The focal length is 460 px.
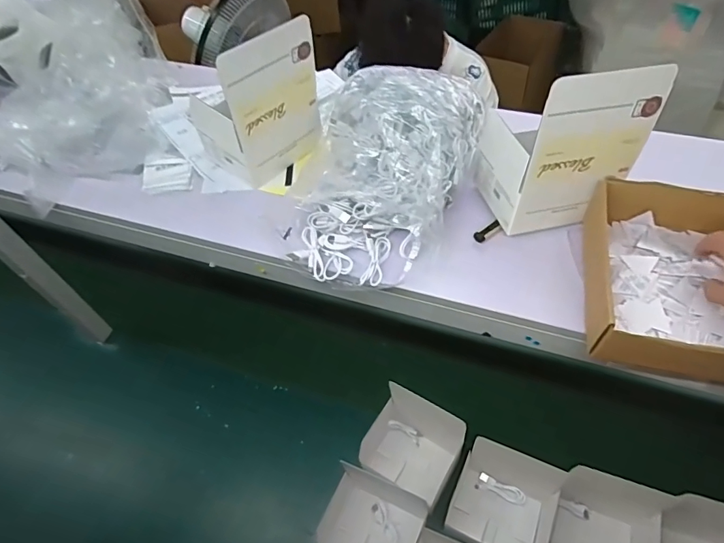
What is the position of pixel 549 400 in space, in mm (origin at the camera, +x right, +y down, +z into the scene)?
(324, 222, 770)

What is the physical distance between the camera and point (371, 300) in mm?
575

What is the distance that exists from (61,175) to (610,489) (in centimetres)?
99.1

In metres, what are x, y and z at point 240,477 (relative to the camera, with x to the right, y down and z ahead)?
(-0.259, 0.444, 0.999)

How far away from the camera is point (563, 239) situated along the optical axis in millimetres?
570

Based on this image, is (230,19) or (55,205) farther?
(230,19)

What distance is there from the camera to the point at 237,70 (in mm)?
544

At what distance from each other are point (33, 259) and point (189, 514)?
1.990 ft

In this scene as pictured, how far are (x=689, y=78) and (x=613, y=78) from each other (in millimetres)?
2108

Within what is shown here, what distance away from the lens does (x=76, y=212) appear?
28.55 inches

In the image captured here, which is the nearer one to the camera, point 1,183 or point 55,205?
point 55,205

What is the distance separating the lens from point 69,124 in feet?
2.317

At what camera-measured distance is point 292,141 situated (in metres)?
0.678

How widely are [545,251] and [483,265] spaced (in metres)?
0.081

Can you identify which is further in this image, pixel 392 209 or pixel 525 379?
pixel 525 379

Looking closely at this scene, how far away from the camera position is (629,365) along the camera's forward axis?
19.52 inches

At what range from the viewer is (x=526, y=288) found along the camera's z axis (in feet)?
1.896

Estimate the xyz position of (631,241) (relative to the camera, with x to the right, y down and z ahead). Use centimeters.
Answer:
(32.3, -3.6, 52.9)

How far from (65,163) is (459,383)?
747 millimetres

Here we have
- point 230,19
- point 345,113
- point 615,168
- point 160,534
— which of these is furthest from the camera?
point 230,19

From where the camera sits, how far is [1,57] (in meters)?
0.848

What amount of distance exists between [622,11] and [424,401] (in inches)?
75.81

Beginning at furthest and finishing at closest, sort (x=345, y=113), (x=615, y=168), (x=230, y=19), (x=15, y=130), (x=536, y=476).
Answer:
(x=230, y=19), (x=536, y=476), (x=15, y=130), (x=345, y=113), (x=615, y=168)
